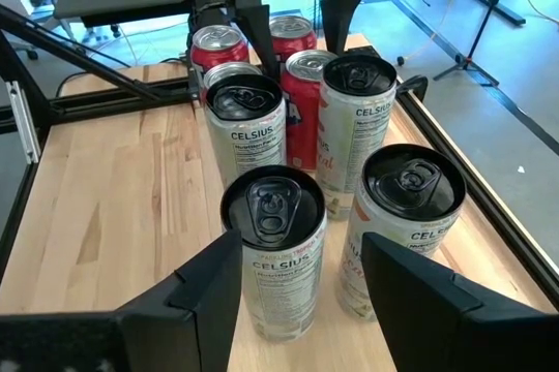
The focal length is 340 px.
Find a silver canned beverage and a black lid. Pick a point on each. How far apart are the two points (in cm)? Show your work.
Silver canned beverage: at (244, 109), depth ~ 22.9 cm
Black lid: at (359, 73), depth ~ 24.9 cm
Offset in the image plane ~ 8.9 cm
Depth offset = 24.9 - 22.9 = 2.0 cm
Distance = sqrt(offset in the image plane**2 + depth offset**2) = sqrt(8.9**2 + 2.0**2) = 9.1 cm
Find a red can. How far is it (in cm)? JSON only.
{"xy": [306, 62], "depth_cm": 32.3}
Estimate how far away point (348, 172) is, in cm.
28.8
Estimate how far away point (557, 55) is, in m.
2.346
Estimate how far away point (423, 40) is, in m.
2.555
